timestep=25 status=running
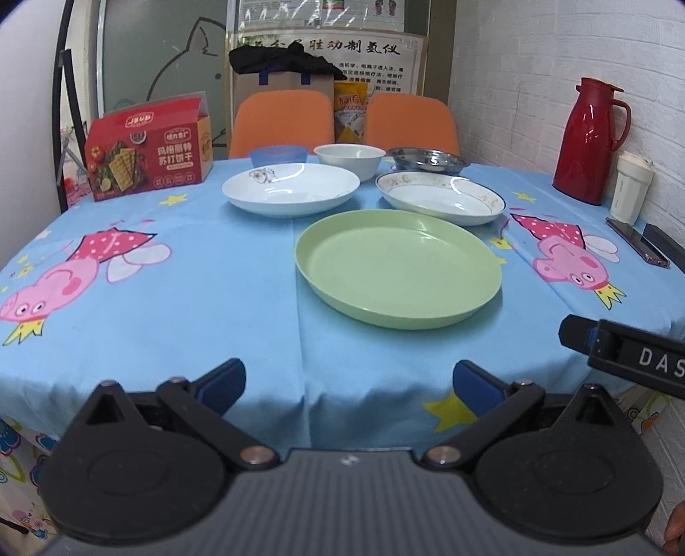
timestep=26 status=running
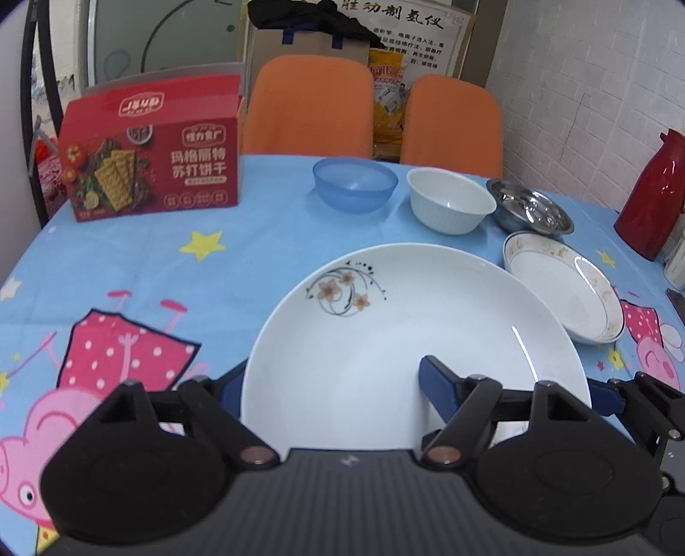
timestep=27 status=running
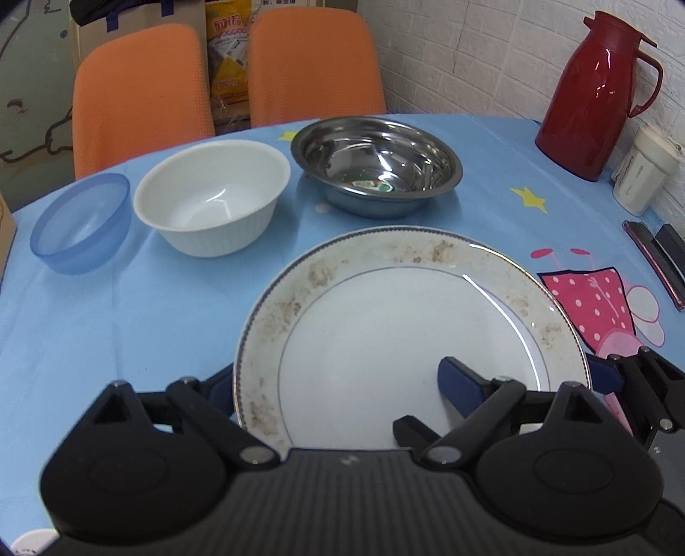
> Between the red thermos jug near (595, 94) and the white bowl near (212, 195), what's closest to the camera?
white bowl
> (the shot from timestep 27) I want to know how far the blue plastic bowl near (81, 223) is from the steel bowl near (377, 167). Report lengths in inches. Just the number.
11.4
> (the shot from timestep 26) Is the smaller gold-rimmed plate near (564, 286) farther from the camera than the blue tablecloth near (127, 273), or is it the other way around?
smaller gold-rimmed plate
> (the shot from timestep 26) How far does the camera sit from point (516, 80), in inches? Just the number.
38.0
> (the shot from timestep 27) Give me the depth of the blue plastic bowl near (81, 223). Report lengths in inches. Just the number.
8.4
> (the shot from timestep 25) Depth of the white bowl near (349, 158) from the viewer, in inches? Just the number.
17.5
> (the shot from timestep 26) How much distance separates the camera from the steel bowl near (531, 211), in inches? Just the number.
16.8
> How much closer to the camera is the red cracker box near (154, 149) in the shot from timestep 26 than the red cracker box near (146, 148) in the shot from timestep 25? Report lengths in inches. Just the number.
5.8
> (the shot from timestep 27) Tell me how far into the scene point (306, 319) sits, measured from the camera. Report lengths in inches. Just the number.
6.5
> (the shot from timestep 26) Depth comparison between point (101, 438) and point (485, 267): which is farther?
point (485, 267)
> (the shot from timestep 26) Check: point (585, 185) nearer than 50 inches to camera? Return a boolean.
true
